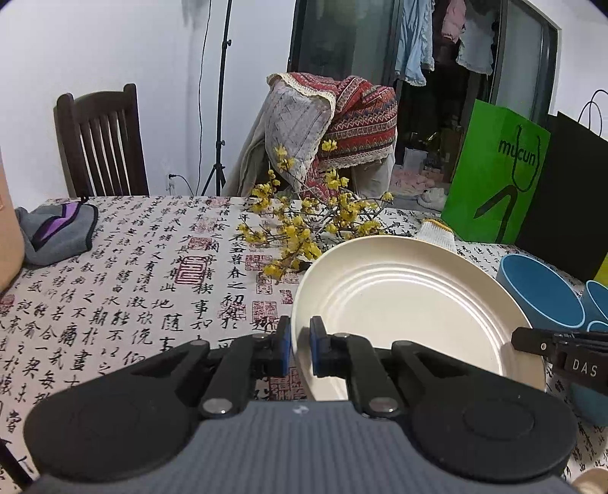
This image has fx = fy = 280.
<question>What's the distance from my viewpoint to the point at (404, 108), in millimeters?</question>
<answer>It's roughly 2775mm from the lens.</answer>
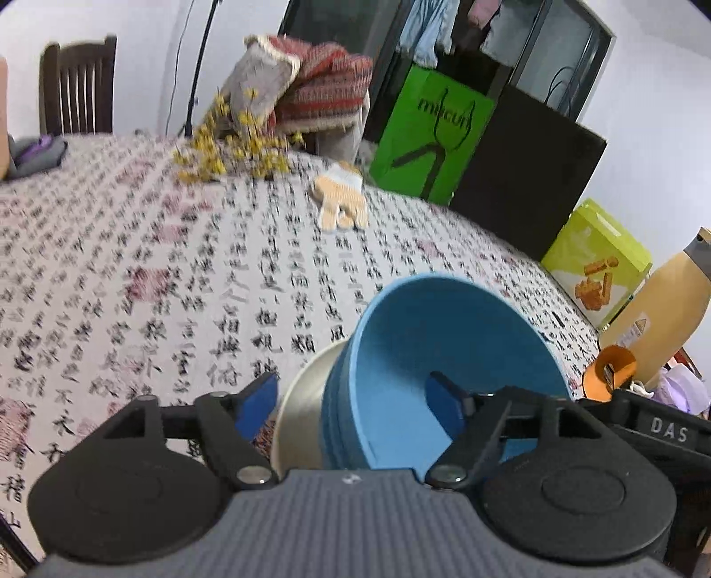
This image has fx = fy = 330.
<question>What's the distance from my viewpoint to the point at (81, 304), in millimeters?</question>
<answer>It's roughly 236mm from the lens.</answer>
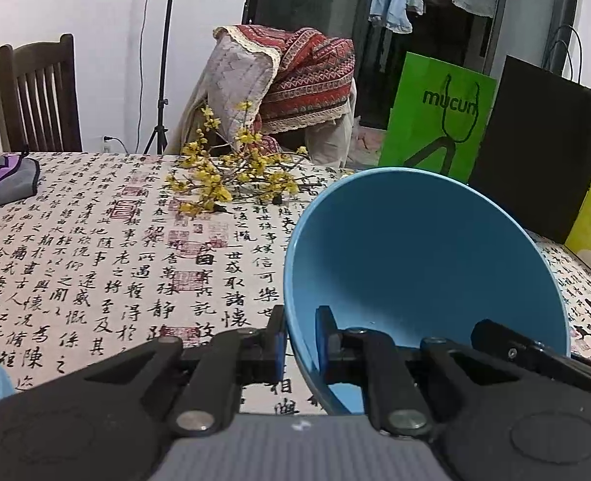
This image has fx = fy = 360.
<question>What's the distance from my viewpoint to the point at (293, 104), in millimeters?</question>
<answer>It's roughly 1100mm from the lens.</answer>
